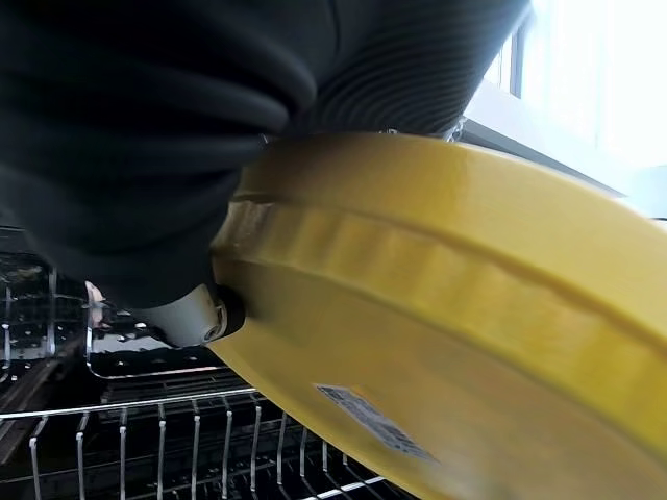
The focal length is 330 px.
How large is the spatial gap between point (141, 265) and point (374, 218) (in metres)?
0.046

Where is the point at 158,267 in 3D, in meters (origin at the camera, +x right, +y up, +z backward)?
(-0.031, 0.000, -0.065)

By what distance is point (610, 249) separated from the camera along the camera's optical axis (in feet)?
0.183

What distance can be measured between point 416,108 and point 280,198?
3.8 centimetres

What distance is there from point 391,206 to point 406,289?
17mm

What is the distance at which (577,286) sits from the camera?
5.7 cm

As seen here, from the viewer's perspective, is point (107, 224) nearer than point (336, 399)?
Yes

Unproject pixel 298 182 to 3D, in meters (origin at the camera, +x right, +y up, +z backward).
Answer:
(-0.004, 0.020, -0.078)

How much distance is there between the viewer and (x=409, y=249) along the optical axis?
0.210 ft

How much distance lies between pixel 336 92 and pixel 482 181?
0.122 feet

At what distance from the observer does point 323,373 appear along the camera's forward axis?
119mm

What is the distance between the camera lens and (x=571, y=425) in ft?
0.202

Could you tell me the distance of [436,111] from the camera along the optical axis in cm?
7.9

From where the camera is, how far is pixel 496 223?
0.197 ft

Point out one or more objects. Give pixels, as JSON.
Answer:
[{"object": "yellow plate", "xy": [448, 324]}]

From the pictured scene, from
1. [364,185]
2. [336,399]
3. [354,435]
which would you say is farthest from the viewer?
[354,435]

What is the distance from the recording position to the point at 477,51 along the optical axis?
0.205 ft

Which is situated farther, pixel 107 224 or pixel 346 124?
pixel 346 124
